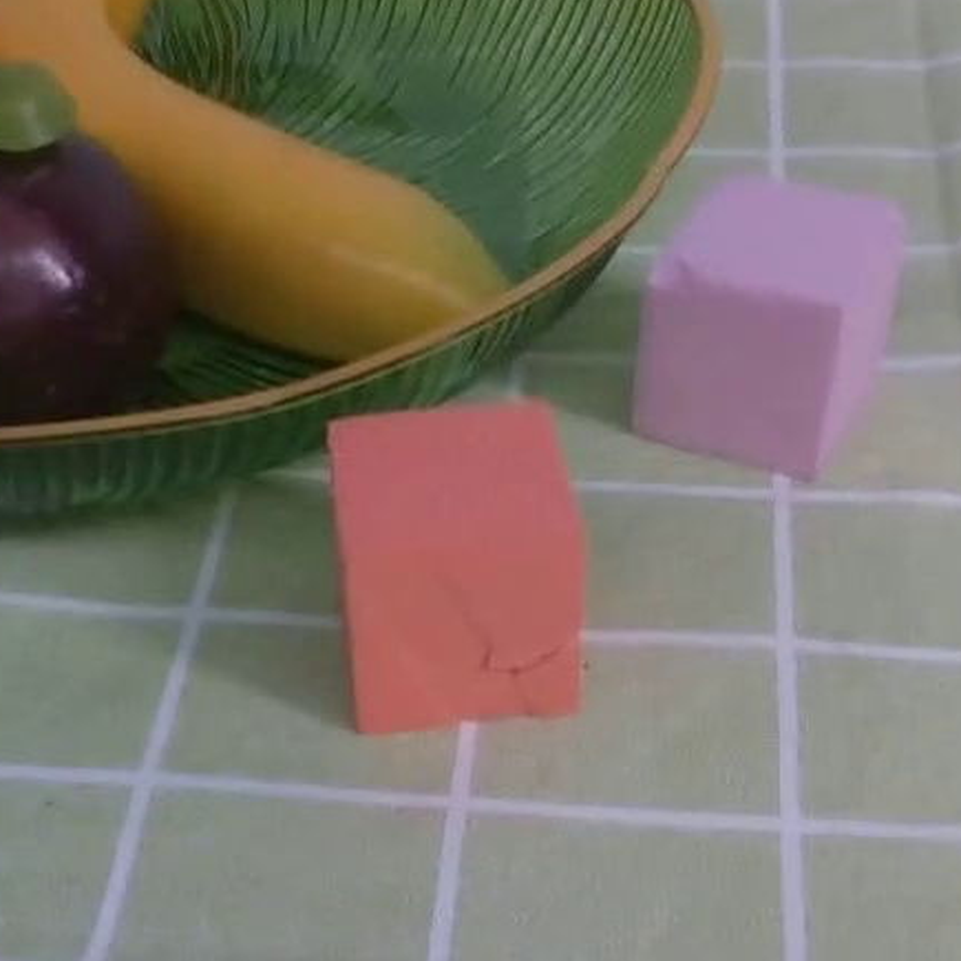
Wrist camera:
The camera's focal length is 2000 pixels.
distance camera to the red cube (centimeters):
29.2
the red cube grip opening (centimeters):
3.6
